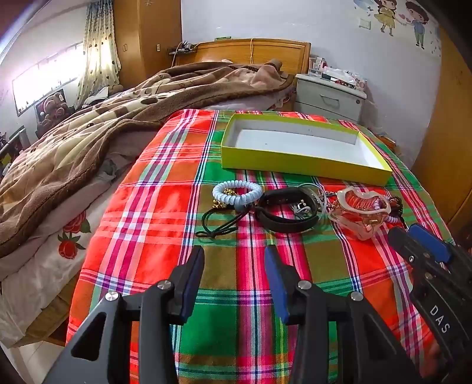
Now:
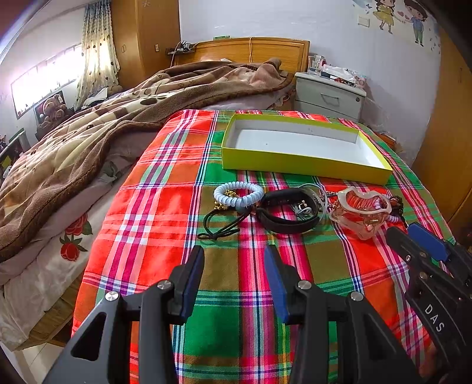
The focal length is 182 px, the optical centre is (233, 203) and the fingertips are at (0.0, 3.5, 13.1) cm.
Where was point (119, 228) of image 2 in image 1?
[117, 225]
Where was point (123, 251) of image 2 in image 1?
[121, 248]
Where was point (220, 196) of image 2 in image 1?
[219, 194]
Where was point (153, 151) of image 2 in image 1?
[152, 150]
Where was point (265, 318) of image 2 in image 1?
[263, 317]
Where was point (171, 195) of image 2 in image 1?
[170, 193]
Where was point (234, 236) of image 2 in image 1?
[232, 234]
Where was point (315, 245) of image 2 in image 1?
[313, 244]
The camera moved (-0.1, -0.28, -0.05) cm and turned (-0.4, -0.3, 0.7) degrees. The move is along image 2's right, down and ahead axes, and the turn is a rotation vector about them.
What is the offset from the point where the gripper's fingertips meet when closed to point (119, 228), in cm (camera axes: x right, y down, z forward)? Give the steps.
Same point in image 1: (117, 225)
Lens distortion: too large to triangulate
Estimated depth ≈ 18.1 cm
Right of the camera ≈ -13.4 cm
Down from the camera ≈ 3.0 cm
From the fingertips = (right, down, depth) − fingertips = (-13.4, 3.0, 18.1) − (0.0, 3.5, 13.1) = (-13.4, -0.5, 5.0) cm
Would closing now pinch that exact spot? no
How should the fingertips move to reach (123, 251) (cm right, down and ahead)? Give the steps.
Same point in image 1: (121, 248)
Lens distortion: too large to triangulate
Estimated depth ≈ 16.1 cm
Right of the camera ≈ -11.5 cm
Down from the camera ≈ 5.1 cm
From the fingertips = (right, down, depth) − fingertips = (-11.5, 5.1, 16.1) − (0.0, 3.5, 13.1) = (-11.5, 1.6, 3.0) cm
Would closing now pinch that exact spot? no
